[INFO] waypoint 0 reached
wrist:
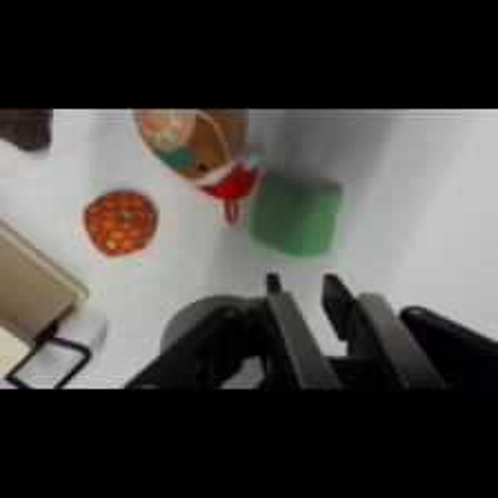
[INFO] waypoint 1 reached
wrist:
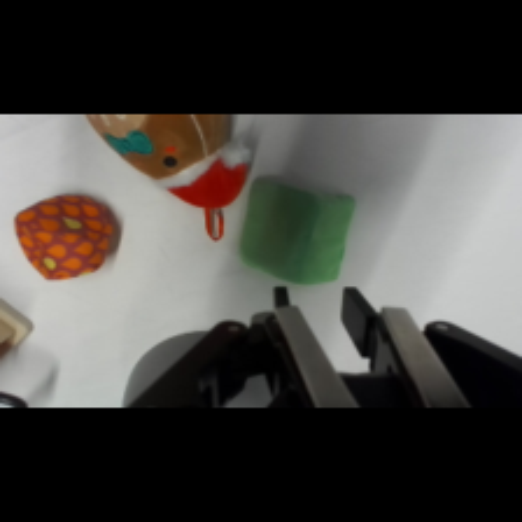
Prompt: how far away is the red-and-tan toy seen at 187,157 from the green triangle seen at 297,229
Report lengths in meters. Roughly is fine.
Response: about 0.10 m

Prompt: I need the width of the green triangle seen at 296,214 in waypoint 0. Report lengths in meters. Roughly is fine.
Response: about 0.09 m

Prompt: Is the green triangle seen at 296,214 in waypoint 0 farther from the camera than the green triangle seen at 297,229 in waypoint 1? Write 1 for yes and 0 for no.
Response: 1

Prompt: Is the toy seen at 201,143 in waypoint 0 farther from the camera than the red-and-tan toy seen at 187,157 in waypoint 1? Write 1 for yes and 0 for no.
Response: 1

